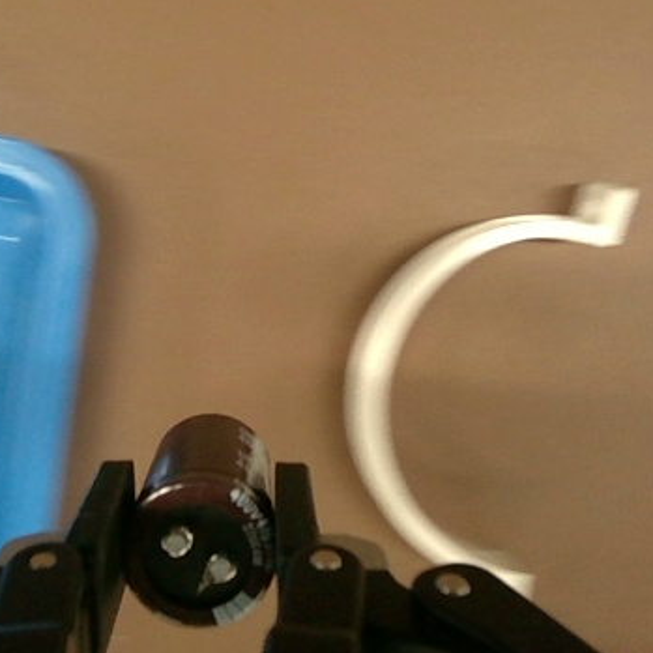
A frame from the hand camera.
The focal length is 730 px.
Could you tell me the width of the capacitor located at (201,537)?
Answer:
I'd put it at 27 millimetres.
